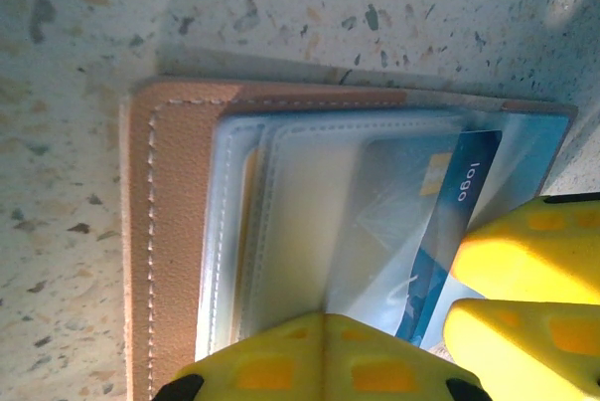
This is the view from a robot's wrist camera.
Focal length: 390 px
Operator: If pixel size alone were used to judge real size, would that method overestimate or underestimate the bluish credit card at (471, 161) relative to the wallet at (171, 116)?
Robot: underestimate
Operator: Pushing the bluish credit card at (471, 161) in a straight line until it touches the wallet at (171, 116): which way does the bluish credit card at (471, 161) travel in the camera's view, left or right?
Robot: left
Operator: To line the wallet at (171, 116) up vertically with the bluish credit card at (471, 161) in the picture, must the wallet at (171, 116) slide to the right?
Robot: yes
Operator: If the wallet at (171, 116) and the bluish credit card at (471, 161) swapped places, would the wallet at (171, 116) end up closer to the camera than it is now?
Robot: no
